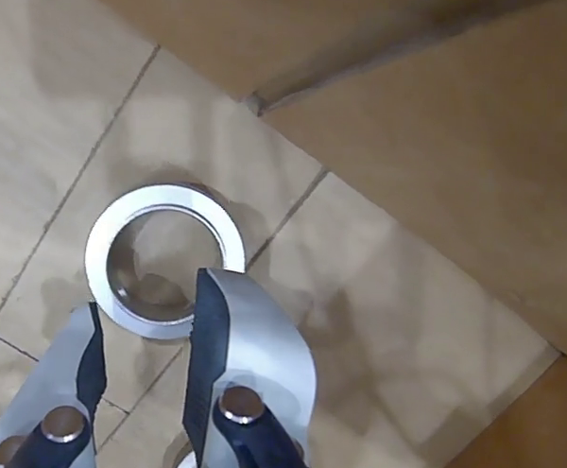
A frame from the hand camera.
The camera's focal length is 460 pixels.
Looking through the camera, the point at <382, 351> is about 0.178 meters away.
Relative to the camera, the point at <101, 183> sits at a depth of 0.147 meters.
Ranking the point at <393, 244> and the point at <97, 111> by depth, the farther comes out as the point at <393, 244>.
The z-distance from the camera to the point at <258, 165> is 0.159 meters.
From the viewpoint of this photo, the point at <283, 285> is 0.166 meters away.
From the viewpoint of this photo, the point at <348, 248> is 0.169 meters away.
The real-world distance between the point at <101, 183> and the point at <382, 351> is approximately 0.117 meters.
